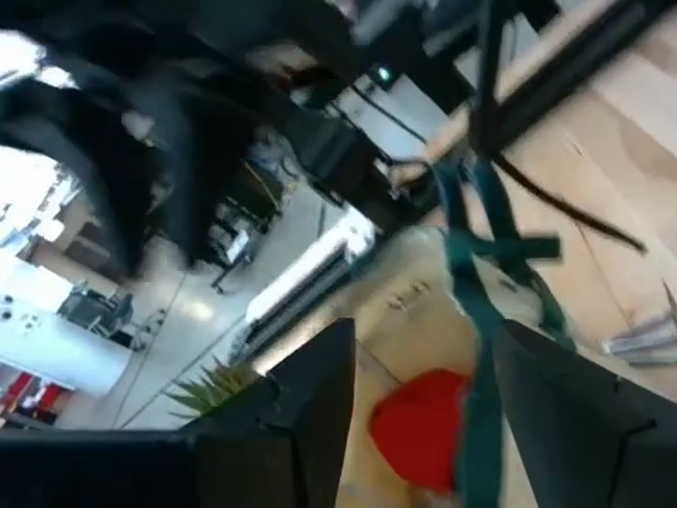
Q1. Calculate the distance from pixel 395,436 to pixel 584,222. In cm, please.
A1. 22.1 centimeters

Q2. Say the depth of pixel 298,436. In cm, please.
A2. 6.1 centimeters

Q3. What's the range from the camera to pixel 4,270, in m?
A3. 4.968 meters

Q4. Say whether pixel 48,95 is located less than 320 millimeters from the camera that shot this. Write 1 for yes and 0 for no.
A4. 1

